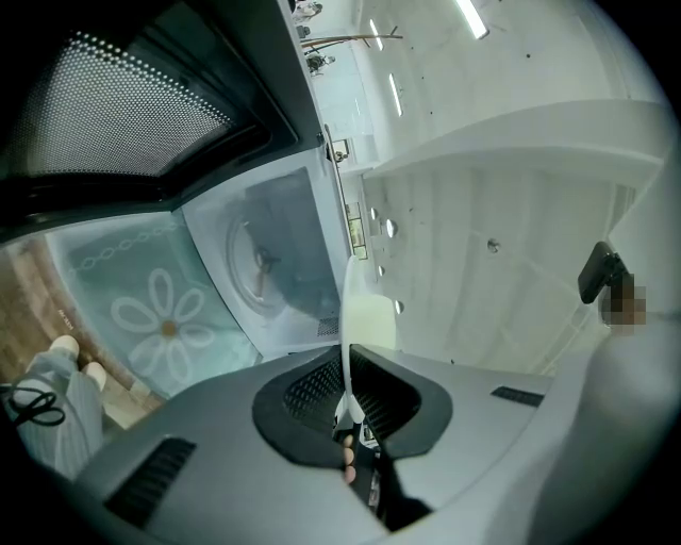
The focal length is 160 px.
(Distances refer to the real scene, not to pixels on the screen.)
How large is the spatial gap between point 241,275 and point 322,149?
23.9cm

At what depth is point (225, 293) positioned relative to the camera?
243mm

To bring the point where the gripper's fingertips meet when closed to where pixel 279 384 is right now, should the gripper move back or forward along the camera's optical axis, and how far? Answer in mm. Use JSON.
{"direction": "back", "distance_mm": 50}

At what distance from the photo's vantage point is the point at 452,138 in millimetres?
1107

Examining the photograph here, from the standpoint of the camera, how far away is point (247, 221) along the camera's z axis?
29.7 cm

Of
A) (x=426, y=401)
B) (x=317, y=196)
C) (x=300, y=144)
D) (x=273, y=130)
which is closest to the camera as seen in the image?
(x=426, y=401)

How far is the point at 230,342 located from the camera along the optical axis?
0.824ft

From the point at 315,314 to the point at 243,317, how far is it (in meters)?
0.15

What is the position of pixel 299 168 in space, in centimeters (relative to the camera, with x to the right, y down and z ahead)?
(-4.8, -11.5, 16.3)

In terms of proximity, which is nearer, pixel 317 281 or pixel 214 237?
pixel 214 237

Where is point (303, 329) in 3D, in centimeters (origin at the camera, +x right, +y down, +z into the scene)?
(-7.8, 12.4, 31.6)

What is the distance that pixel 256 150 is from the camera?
0.382 feet

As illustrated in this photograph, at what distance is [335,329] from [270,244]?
25.9 cm

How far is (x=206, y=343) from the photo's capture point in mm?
202

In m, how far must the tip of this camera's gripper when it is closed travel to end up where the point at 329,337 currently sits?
0.20

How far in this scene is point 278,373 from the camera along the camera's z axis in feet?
0.22

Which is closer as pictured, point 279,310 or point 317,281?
point 279,310

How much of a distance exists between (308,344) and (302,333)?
0.098 feet

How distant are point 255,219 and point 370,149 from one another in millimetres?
4930

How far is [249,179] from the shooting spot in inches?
6.63

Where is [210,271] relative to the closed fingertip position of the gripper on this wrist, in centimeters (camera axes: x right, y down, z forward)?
(-22.5, -4.9, 11.3)

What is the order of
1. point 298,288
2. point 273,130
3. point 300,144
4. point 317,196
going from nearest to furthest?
point 273,130
point 300,144
point 317,196
point 298,288

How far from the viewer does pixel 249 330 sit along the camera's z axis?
28.2 centimetres

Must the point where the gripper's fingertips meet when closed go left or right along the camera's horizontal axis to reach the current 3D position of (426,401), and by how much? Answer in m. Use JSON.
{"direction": "right", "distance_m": 0.025}

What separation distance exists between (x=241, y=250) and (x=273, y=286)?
0.418 ft

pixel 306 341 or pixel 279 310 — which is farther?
pixel 279 310

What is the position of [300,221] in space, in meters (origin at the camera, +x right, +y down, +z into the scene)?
(-0.111, -0.129, 0.420)
